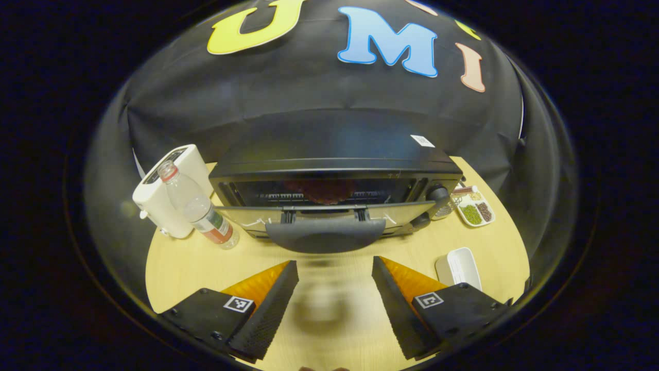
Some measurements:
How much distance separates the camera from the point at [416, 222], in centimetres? It's about 21.9 centimetres away.
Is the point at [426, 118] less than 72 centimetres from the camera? yes
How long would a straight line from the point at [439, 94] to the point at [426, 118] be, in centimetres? Roughly 14.0 centimetres.
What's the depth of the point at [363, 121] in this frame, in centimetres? 27.2 centimetres from the camera.
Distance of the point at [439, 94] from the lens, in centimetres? Depth: 41.9 centimetres.
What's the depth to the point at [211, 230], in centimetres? It's roughly 21.8 centimetres from the lens.
